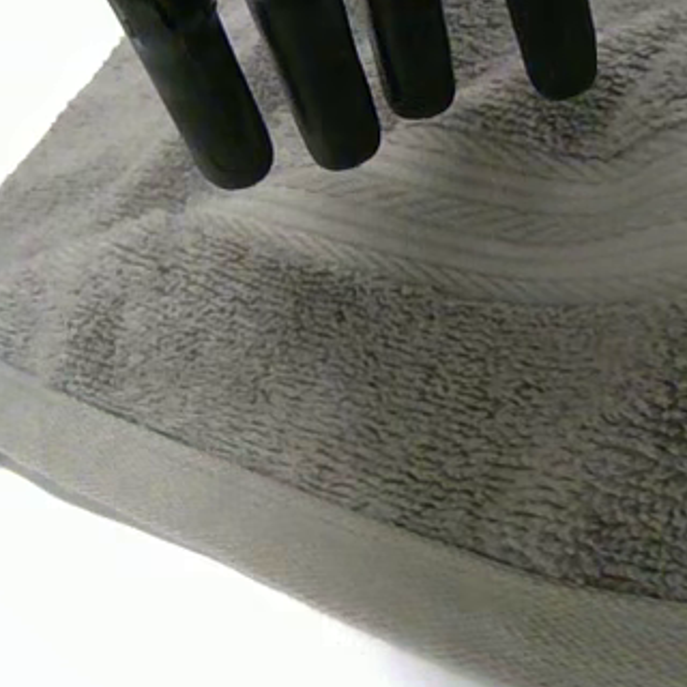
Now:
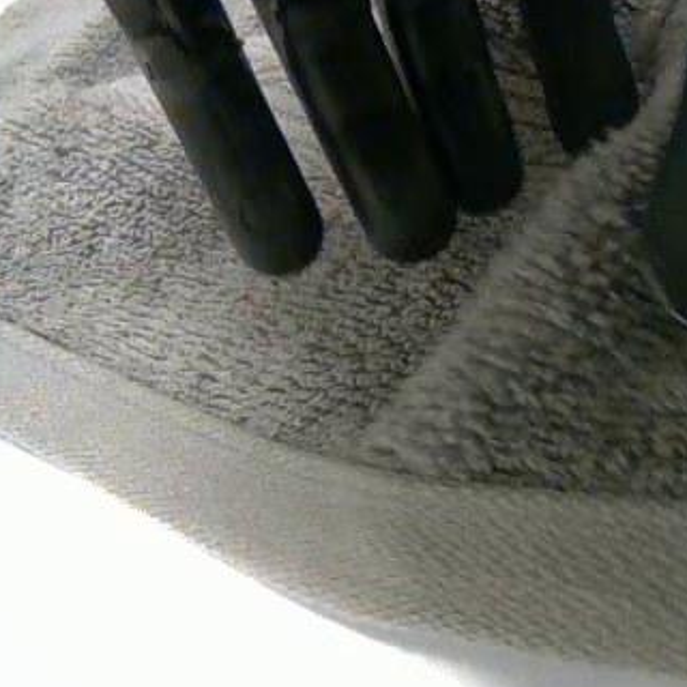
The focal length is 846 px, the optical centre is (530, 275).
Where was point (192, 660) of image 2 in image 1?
out of view
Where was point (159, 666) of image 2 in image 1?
out of view
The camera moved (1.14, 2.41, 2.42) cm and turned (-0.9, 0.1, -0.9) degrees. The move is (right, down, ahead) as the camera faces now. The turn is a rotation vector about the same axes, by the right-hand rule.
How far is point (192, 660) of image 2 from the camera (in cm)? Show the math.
Same point in image 1: out of view, so can't triangulate
Estimated depth ≈ 13.3 cm
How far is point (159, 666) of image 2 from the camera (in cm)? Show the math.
Same point in image 1: out of view, so can't triangulate
Estimated depth ≈ 13.3 cm
